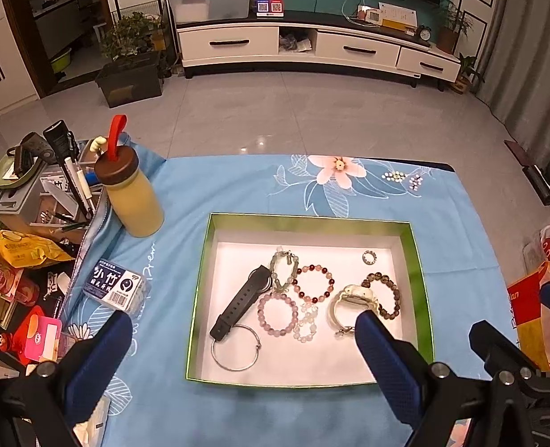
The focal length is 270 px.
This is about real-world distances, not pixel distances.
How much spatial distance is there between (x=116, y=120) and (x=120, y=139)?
72 millimetres

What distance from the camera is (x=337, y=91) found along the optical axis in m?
1.541

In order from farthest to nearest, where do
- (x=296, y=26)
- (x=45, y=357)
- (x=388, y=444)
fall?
(x=296, y=26)
(x=388, y=444)
(x=45, y=357)

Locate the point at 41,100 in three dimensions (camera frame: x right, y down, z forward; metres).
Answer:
(-1.999, -1.133, 1.568)

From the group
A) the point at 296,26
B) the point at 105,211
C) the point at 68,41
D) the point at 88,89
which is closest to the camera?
the point at 105,211

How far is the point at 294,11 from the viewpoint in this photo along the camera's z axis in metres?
1.441

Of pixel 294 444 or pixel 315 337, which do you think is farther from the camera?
pixel 315 337

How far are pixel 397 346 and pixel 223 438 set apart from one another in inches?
11.10

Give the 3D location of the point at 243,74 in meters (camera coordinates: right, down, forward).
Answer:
(-0.180, -0.977, 1.598)

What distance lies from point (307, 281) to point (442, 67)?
6.943 ft

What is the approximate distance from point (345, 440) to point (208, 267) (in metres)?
0.286

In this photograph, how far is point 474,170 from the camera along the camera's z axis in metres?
1.270

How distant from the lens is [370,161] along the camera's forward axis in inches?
20.23

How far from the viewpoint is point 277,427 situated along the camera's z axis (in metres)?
0.261

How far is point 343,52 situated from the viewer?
1494 millimetres

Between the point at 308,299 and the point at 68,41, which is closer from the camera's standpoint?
the point at 308,299

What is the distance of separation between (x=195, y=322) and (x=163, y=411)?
13.3cm

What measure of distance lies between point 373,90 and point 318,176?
1508 millimetres

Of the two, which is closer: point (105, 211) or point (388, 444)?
point (388, 444)

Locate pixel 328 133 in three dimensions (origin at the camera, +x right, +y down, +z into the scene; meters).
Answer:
(0.269, -0.443, 1.286)

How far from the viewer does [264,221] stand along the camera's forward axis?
35.0cm

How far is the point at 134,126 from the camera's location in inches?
49.73

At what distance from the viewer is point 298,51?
4.981ft
